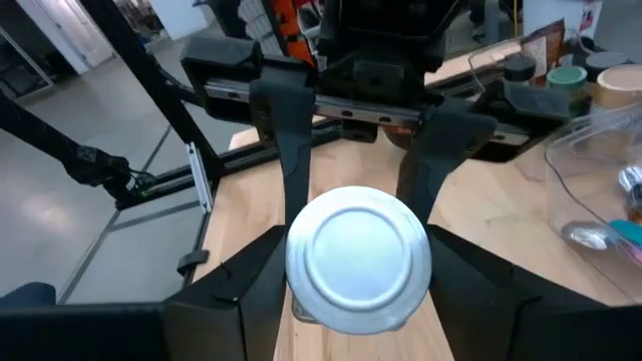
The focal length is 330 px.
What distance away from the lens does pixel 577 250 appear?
1.235 ft

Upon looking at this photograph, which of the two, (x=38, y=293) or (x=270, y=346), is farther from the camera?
(x=38, y=293)

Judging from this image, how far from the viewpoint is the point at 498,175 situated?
1.626ft

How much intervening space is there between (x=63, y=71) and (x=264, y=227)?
6.381 m

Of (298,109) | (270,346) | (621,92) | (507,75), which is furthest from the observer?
(507,75)

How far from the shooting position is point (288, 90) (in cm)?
14.7

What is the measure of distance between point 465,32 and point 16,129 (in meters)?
3.096

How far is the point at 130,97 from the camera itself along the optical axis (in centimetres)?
453.2

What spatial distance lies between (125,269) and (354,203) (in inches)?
93.83

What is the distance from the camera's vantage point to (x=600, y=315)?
0.045 meters

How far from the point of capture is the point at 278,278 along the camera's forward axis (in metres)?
0.089

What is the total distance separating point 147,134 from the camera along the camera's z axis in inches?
133.21

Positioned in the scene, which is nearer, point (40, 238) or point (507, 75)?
point (507, 75)

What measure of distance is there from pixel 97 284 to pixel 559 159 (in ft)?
8.079

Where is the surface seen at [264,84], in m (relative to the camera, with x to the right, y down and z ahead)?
(-0.026, -0.044, 0.147)

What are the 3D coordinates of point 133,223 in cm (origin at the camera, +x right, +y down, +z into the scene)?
(-141.5, 30.2, 242.6)

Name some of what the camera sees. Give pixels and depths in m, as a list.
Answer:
- white lid (358,257): 0.100 m

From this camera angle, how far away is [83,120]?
4404 mm
